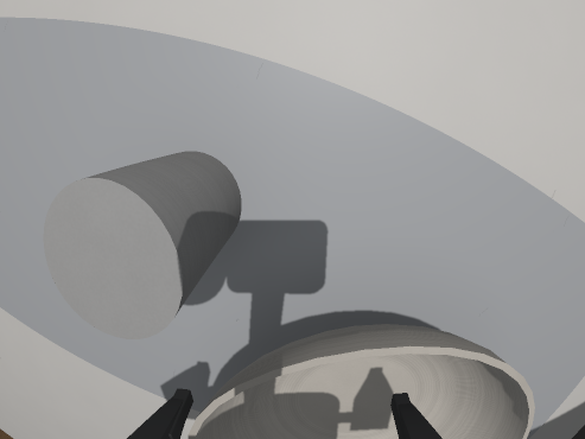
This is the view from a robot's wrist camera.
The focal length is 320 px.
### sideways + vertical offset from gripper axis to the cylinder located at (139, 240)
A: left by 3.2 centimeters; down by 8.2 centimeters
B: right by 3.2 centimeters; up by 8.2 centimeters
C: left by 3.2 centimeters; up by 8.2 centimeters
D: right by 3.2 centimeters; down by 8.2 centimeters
C

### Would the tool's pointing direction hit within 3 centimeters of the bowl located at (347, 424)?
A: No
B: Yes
A

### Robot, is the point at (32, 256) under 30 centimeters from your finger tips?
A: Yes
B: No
A

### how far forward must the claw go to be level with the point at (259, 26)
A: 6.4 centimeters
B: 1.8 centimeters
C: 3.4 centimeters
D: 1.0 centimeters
C

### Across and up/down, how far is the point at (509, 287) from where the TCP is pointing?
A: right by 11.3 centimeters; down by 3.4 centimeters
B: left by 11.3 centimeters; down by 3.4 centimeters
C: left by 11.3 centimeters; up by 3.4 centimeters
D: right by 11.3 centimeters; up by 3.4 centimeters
D

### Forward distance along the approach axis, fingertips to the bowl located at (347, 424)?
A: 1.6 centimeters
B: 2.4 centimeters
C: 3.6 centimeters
C

